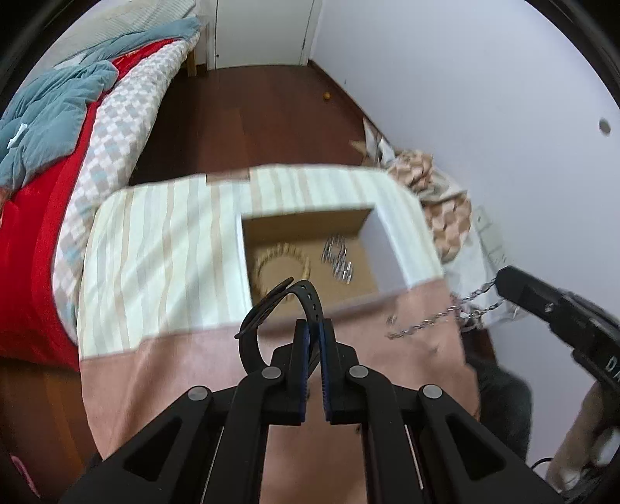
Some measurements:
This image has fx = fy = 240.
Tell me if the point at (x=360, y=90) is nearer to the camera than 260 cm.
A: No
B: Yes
B: Yes
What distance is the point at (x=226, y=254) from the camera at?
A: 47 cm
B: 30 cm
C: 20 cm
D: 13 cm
B: 30 cm
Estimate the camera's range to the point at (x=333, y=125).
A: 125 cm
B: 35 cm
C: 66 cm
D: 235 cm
A: 125 cm
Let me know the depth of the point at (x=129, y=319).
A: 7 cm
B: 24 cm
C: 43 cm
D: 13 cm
B: 24 cm
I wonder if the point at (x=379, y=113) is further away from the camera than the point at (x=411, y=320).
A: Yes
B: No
A: Yes
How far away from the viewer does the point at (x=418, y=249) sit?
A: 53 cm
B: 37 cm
B: 37 cm
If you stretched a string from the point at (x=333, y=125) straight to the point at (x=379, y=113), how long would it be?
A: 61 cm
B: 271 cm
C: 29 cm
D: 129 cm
C: 29 cm
